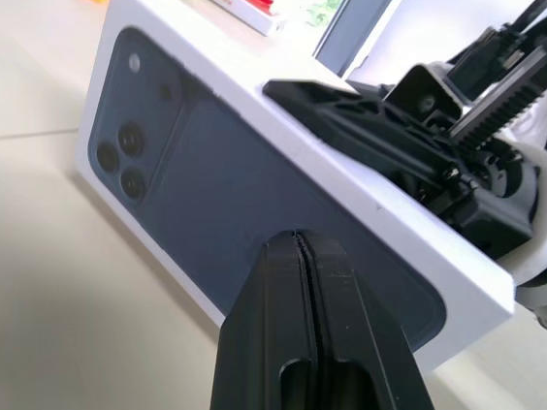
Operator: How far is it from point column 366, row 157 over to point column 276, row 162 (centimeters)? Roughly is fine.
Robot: 3 centimetres.
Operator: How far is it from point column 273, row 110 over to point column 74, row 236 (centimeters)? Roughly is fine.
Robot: 13 centimetres.
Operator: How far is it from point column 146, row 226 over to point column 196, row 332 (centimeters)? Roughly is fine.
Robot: 6 centimetres.
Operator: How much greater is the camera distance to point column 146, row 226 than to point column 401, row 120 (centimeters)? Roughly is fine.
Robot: 4 centimetres.
